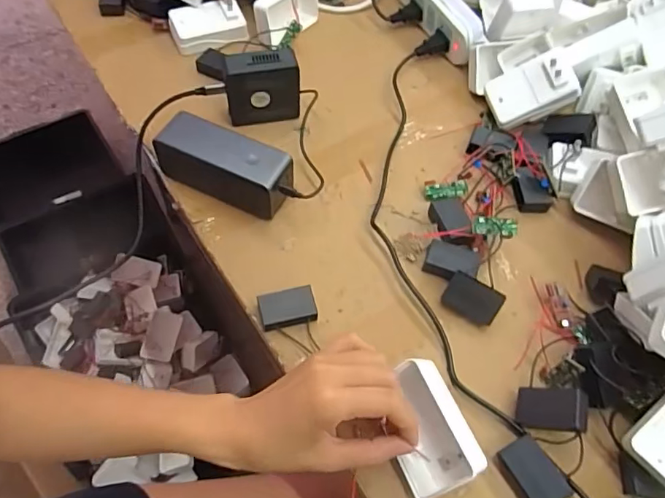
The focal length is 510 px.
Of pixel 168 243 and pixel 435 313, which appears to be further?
pixel 168 243

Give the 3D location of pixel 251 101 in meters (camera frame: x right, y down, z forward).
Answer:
(-0.086, -0.155, 0.532)

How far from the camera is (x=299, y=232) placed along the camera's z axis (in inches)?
19.34

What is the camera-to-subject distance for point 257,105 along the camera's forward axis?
537 mm

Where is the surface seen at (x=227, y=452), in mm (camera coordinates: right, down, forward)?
(-73, 141, 349)

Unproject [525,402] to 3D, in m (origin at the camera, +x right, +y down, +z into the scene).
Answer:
(0.151, 0.120, 0.400)

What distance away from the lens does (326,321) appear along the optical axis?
44.5cm

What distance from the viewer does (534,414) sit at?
0.394m

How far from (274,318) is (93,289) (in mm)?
671

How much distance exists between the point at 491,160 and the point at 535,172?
46 mm

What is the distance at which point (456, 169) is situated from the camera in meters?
0.524

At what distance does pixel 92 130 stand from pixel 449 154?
110.4 centimetres

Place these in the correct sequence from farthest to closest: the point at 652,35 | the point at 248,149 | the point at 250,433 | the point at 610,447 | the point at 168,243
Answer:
the point at 168,243 → the point at 652,35 → the point at 248,149 → the point at 610,447 → the point at 250,433

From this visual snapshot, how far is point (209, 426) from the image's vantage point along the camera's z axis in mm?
350

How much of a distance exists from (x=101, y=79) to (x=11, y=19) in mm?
1492

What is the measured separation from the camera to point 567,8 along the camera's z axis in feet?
2.011

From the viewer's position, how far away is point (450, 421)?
361 mm

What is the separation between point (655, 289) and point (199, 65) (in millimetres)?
510

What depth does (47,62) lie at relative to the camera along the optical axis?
5.245 ft

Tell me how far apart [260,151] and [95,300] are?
2.149 ft

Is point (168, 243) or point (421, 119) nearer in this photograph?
point (421, 119)

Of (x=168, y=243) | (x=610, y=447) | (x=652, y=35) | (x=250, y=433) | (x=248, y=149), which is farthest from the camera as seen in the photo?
(x=168, y=243)

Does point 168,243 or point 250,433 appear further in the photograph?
point 168,243
